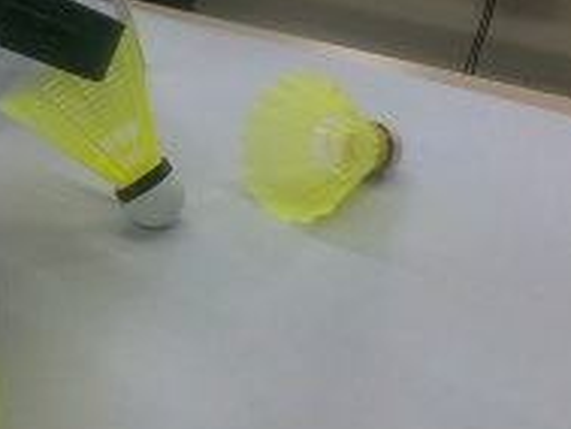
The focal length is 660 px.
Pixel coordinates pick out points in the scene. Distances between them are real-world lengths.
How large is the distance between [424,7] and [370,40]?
16.3cm

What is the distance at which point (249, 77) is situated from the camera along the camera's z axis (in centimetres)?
45.6

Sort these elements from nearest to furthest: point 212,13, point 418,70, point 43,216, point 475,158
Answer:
point 43,216 → point 475,158 → point 418,70 → point 212,13

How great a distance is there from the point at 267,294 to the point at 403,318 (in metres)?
0.050

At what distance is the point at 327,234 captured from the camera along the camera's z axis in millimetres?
287

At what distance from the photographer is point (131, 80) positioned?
251mm

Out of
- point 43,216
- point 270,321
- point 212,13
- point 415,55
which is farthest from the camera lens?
point 212,13

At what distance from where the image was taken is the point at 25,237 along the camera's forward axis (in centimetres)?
26.6

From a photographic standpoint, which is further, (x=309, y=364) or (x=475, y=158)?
(x=475, y=158)

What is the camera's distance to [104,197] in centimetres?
29.9

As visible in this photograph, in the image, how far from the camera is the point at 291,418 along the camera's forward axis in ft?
0.649

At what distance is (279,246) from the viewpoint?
27.7cm

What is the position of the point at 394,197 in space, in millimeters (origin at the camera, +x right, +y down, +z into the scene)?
(52, -9, 320)

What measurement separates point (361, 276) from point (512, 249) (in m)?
0.072

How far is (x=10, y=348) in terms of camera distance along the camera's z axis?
21.2cm

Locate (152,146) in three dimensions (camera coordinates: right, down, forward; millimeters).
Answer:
(-54, -28, 262)

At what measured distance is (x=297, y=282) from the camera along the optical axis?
25.6cm

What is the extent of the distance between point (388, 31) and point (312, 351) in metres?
1.500

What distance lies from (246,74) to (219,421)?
30.9 cm

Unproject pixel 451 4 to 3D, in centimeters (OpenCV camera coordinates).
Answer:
(38.4, -48.9, 151.5)

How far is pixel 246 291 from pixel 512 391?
9.5 centimetres

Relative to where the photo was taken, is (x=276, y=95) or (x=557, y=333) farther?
(x=276, y=95)

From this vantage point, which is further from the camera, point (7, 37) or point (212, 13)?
point (212, 13)
